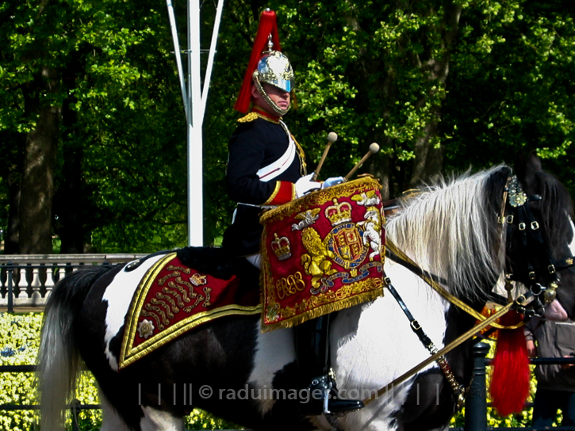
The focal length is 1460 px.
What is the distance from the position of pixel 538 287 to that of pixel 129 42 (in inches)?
991

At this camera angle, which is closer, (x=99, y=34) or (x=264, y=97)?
(x=264, y=97)

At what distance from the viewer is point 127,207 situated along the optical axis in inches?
1928

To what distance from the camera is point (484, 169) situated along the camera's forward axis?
7.42 metres

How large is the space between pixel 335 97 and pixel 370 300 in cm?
2294

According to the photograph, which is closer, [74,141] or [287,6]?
[287,6]

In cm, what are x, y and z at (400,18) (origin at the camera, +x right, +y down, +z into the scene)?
(216, -378, 2798)

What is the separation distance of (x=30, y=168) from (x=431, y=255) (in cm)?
2877

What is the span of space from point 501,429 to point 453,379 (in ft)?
9.01

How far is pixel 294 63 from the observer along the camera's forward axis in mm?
32812

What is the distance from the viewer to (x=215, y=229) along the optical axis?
4072cm

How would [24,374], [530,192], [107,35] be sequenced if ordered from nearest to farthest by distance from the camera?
[530,192] < [24,374] < [107,35]

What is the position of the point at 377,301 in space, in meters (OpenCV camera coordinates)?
(0.42, 0.40, 6.84)

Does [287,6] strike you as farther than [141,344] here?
Yes

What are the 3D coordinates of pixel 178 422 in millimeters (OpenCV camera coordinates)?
(-572, 1091, 7668)

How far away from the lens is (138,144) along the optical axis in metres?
46.1

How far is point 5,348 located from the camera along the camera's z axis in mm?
15977

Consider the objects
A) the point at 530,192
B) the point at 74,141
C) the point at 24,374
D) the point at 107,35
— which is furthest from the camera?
the point at 74,141

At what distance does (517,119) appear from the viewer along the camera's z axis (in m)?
32.1

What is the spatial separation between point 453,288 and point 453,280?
38 millimetres

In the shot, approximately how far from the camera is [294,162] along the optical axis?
7566mm

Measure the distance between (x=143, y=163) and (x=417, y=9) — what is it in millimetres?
18637

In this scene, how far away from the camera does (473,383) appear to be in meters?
7.60
